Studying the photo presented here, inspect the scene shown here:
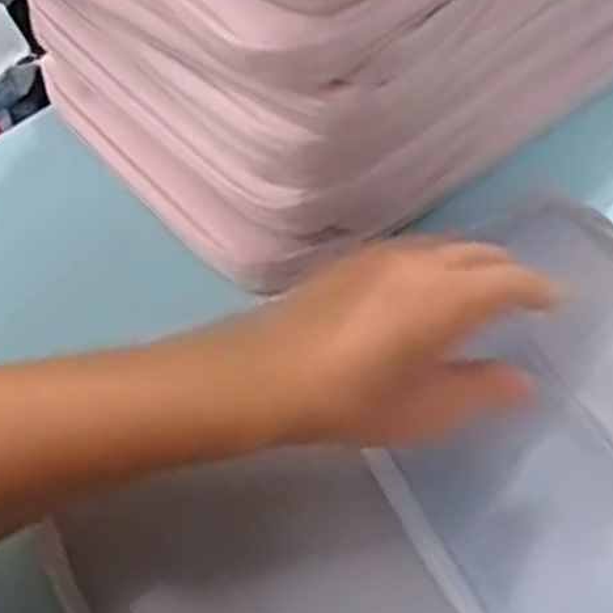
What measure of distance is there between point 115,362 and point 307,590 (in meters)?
0.12

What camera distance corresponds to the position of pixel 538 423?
1.494ft

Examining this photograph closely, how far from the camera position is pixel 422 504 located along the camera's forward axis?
1.403 ft

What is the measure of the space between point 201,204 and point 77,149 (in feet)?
0.27

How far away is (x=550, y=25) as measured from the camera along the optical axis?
528mm

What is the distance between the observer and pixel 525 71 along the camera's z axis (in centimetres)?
53.5

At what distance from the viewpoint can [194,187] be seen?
59.4cm

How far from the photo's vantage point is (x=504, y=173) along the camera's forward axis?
563 mm

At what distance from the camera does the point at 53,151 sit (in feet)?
1.80

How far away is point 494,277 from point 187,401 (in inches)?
4.75

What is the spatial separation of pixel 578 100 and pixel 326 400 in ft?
1.03

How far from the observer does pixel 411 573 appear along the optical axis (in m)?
0.41

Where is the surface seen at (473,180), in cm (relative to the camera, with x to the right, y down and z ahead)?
(8.7, -6.7, 56.1)

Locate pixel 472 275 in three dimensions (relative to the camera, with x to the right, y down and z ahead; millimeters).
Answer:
(58, -11, 378)

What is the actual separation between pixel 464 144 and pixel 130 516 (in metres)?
0.25

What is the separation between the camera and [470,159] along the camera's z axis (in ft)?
1.80

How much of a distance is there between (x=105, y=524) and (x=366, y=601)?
0.354 feet

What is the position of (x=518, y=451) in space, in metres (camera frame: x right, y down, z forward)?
(0.088, 0.061, 0.448)
